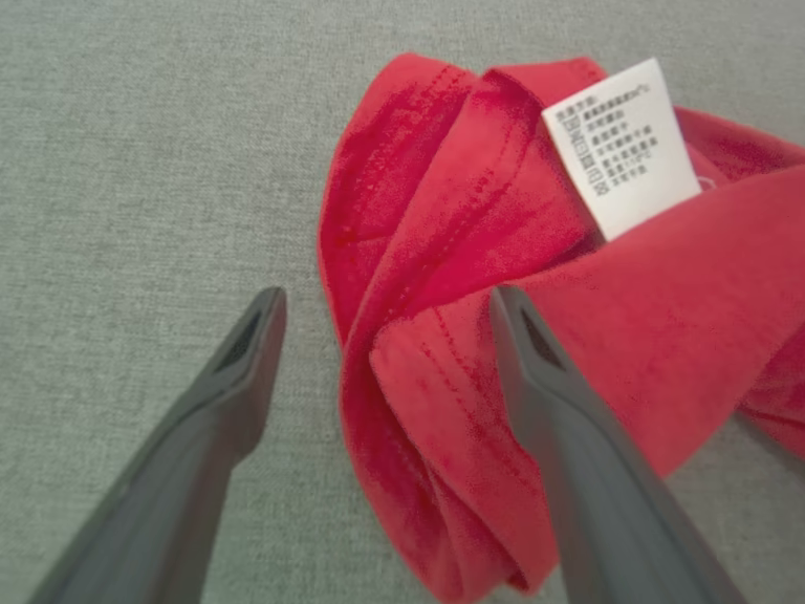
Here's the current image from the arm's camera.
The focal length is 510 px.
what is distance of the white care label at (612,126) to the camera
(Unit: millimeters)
113 millimeters
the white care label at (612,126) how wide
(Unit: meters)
0.028 meters
